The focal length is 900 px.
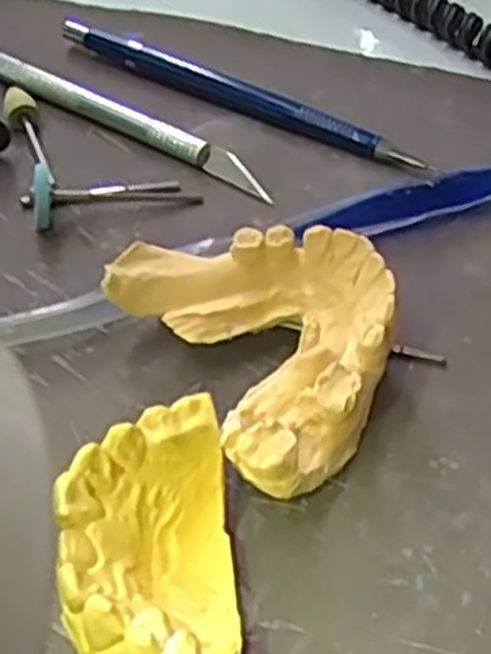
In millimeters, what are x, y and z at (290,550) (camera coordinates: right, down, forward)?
(10, 46, 186)

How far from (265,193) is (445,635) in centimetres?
13.8

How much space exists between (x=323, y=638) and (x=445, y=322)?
0.292 feet

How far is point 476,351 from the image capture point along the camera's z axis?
0.222 m

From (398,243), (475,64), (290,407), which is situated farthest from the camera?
(475,64)

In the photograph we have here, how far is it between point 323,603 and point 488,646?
0.033 m

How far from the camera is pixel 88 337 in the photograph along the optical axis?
226mm

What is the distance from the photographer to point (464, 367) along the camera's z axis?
218 millimetres

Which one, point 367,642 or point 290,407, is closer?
point 367,642

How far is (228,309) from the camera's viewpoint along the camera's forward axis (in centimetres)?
21.4

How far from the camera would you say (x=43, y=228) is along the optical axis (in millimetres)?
252

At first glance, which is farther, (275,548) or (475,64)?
(475,64)

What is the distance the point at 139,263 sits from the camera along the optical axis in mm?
216

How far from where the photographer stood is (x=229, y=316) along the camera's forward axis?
21.4 centimetres

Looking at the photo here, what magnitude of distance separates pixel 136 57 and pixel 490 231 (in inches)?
5.31

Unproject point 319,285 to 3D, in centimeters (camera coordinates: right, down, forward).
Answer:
(1.8, -1.0, 21.7)

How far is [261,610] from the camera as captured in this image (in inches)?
6.97

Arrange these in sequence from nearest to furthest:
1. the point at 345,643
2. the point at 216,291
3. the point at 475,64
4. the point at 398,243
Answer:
the point at 345,643, the point at 216,291, the point at 398,243, the point at 475,64

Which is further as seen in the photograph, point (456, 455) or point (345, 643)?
point (456, 455)

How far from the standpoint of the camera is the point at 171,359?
22.1cm

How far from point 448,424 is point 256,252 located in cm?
6.1

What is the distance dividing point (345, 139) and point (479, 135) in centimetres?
4.8

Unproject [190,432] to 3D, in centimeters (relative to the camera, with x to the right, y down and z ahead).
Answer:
(-1.0, 2.1, 18.2)
